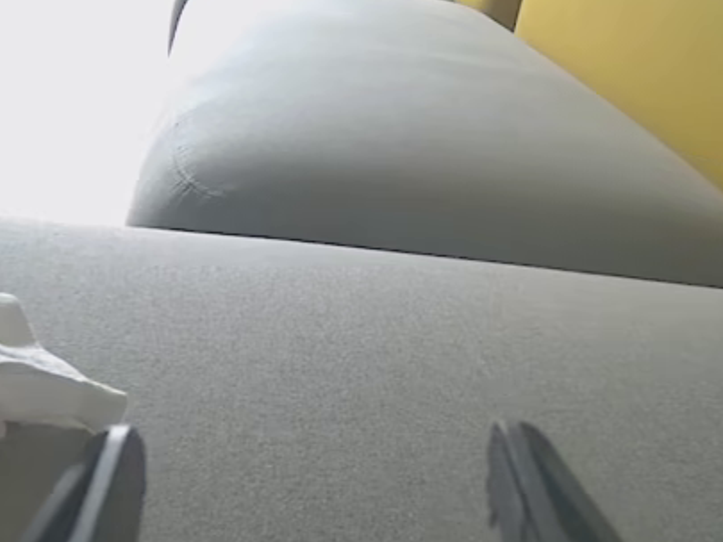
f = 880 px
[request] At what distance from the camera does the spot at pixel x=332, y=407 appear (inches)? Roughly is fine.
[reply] 14 inches, roughly.
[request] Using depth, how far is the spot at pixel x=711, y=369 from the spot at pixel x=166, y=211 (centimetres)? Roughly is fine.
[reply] Somewhere around 41 centimetres.
